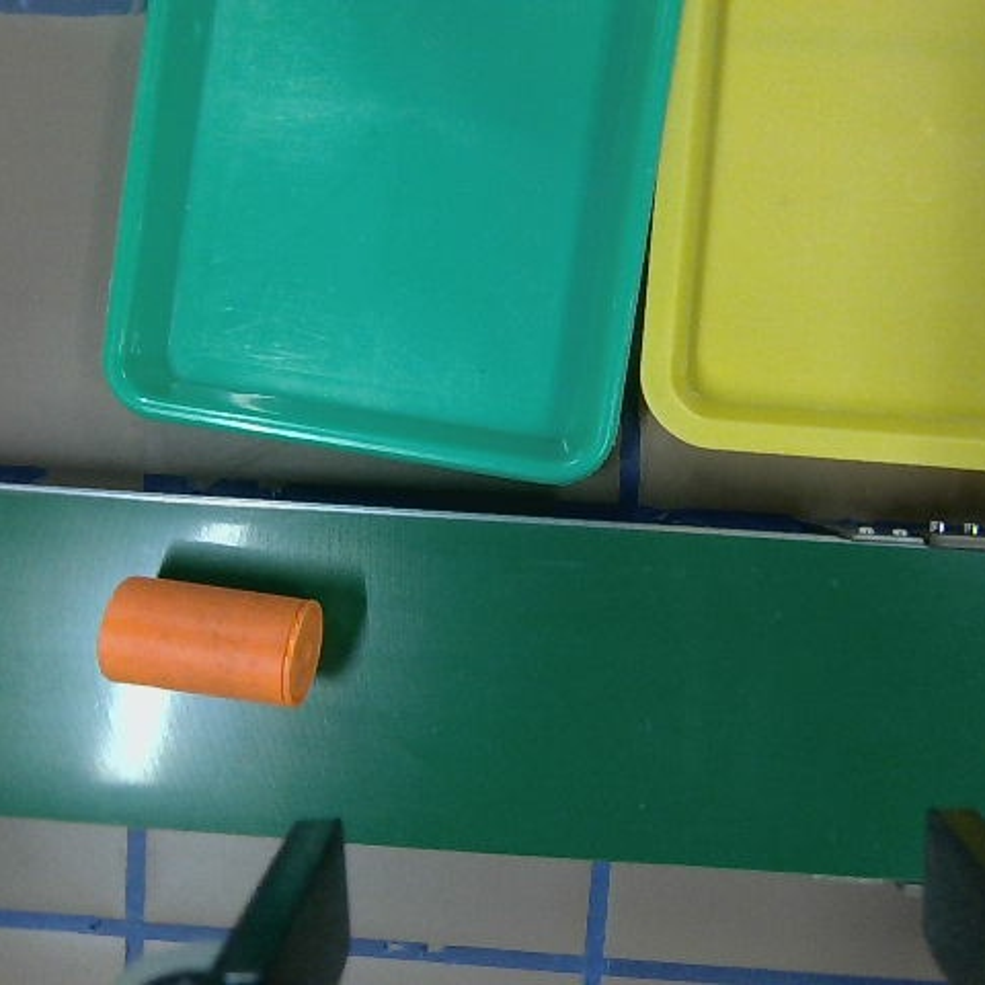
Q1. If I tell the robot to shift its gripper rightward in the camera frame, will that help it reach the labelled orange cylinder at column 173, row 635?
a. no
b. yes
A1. a.

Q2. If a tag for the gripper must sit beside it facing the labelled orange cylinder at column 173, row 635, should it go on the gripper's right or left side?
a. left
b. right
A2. a.

